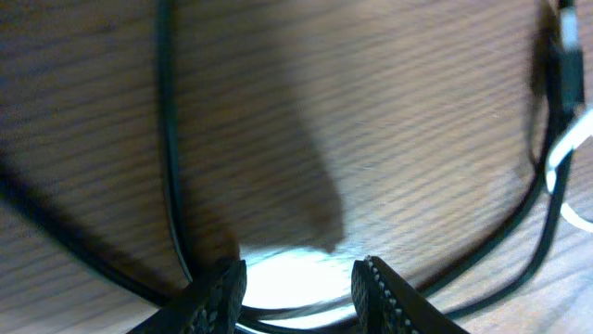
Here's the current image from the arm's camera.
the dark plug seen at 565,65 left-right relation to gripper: right
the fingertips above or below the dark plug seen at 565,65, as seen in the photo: below
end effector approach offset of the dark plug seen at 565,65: 5cm
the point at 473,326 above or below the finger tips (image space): below
